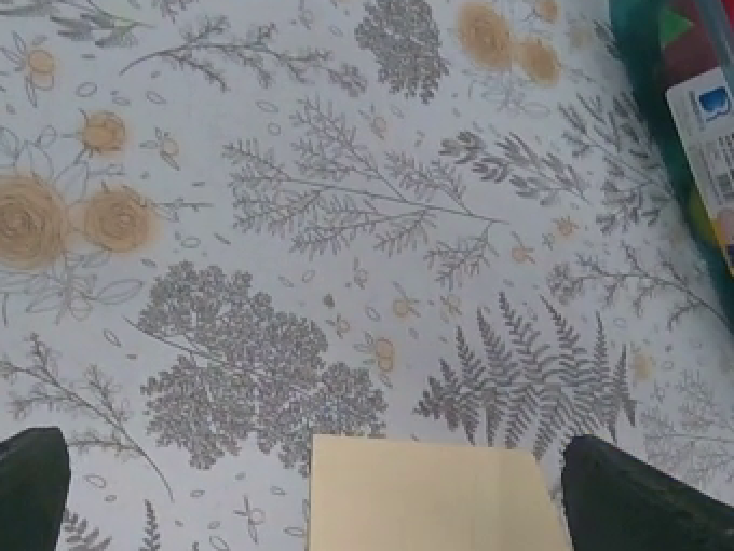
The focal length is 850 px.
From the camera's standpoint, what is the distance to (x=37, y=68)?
1.177 feet

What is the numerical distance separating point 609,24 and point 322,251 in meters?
0.276

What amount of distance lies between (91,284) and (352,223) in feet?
0.443

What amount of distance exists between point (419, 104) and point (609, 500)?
0.362 meters

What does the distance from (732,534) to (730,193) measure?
18.11 inches

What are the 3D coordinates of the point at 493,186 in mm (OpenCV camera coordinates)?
(69, -48, 480)

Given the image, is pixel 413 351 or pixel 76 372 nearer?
pixel 76 372

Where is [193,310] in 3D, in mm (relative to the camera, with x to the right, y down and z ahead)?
(-77, 15, 371)

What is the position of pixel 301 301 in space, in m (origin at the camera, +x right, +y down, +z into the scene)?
(-0.031, 0.013, 0.400)

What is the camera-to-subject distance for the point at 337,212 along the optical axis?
42.3 cm

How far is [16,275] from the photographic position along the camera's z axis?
33.4 cm

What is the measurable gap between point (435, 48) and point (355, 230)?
12.4 cm

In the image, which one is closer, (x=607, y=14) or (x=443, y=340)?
(x=443, y=340)

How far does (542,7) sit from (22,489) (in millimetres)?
480

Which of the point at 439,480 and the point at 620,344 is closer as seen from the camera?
the point at 439,480

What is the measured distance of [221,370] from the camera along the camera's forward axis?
37.1 cm

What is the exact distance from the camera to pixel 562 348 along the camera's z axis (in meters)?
0.481

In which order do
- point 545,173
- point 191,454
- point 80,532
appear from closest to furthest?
point 80,532 < point 191,454 < point 545,173

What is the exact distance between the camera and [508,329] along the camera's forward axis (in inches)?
18.26

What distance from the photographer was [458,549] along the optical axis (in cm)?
41.5

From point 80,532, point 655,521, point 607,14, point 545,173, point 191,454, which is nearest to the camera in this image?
point 655,521

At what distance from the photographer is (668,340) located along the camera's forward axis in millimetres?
530

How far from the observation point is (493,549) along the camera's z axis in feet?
1.397
